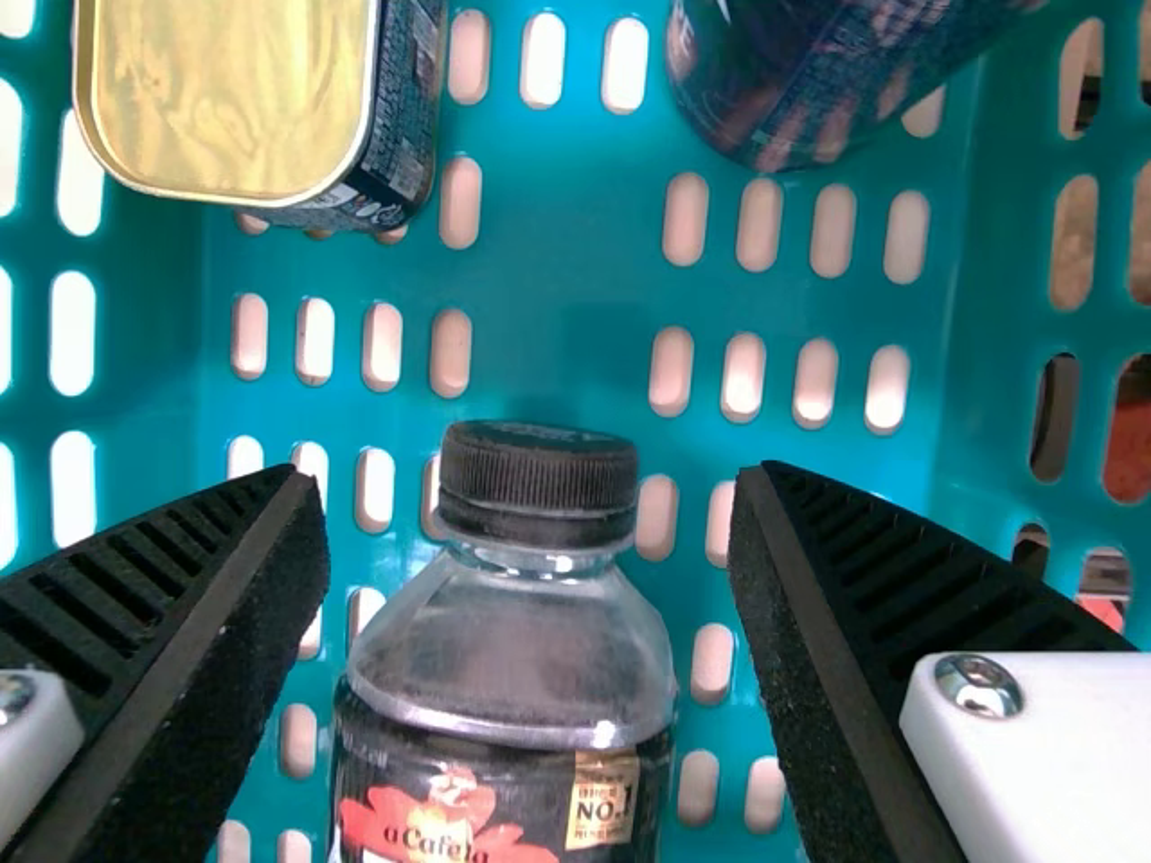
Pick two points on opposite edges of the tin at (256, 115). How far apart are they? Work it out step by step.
Real span ≈ 7.0 cm
Opposite edges: (76, 115), (437, 115)
Apparent span = 437 - 76 = 361 px
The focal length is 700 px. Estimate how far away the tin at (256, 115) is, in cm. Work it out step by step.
Distance from the camera = focal length · real span / apparent span = 700 · 7.0 / 361 = 13.6 cm
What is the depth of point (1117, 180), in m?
0.127
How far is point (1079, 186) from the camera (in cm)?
13.6
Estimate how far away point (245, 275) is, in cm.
18.0
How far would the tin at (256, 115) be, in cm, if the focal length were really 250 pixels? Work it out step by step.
Distance from the camera = focal length · real span / apparent span = 250 · 7.0 / 361 = 4.8 cm
